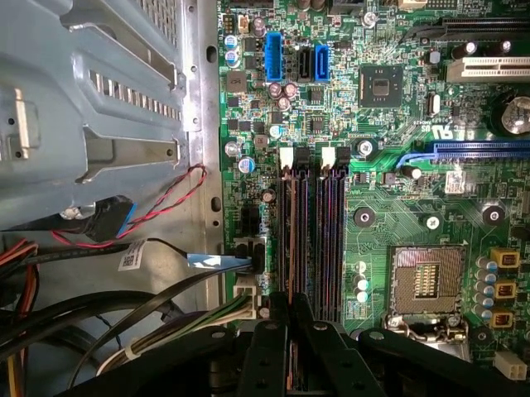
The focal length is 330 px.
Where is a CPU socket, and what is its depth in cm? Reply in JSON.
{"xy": [426, 282], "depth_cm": 19.1}
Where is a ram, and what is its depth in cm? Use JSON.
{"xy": [291, 224], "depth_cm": 17.5}
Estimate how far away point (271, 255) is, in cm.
18.4
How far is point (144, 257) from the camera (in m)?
0.194
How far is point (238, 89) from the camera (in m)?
0.171
